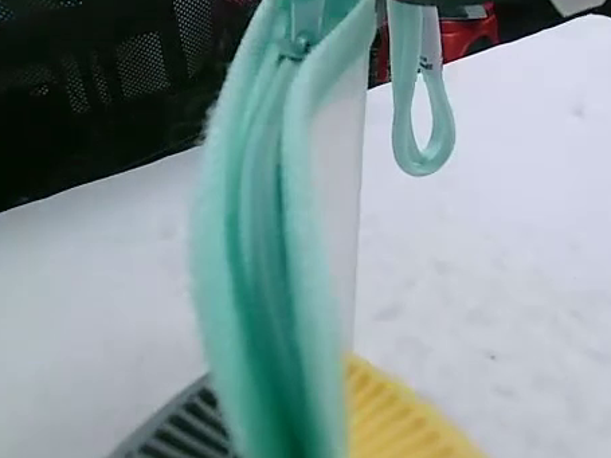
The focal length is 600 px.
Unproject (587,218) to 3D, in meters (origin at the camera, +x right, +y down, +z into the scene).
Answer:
(0.193, -0.007, 0.409)

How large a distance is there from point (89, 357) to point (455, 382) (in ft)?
0.674

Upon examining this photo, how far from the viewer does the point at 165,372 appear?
338mm

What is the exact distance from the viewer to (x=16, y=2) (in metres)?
0.493

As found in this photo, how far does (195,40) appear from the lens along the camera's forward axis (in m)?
0.619

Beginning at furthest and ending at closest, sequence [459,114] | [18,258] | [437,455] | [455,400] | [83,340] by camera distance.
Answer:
[459,114], [18,258], [83,340], [455,400], [437,455]

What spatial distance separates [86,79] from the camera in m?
0.585

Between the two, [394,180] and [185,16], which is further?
[185,16]

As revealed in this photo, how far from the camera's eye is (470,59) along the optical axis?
2.033 feet

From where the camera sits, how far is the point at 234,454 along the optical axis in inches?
4.82

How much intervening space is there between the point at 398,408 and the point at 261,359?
37mm

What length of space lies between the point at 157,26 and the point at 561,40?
1.370 ft

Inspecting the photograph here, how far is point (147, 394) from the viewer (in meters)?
0.328

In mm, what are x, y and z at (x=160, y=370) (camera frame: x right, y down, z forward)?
(-80, 78, 340)

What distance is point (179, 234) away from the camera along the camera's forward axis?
1.432ft

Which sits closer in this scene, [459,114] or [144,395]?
[144,395]

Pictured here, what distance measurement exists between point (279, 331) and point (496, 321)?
0.794ft

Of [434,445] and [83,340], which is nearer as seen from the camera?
[434,445]

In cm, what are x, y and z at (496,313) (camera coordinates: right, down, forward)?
(11.1, 4.9, 34.8)

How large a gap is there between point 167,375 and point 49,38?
34.9 centimetres

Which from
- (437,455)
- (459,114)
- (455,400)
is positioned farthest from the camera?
(459,114)

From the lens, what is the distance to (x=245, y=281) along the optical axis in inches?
5.33

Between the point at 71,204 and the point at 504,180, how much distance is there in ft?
1.083
